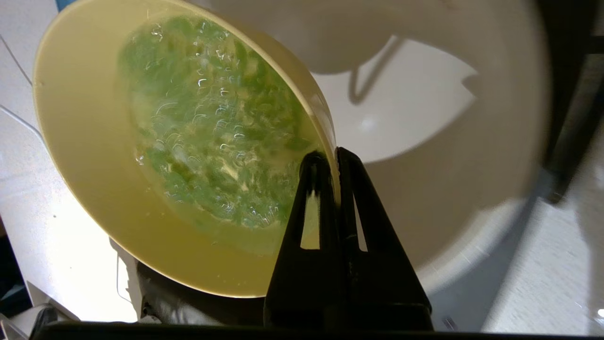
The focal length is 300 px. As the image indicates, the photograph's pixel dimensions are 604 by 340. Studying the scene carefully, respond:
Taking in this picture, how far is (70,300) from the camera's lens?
748mm

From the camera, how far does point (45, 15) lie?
497mm

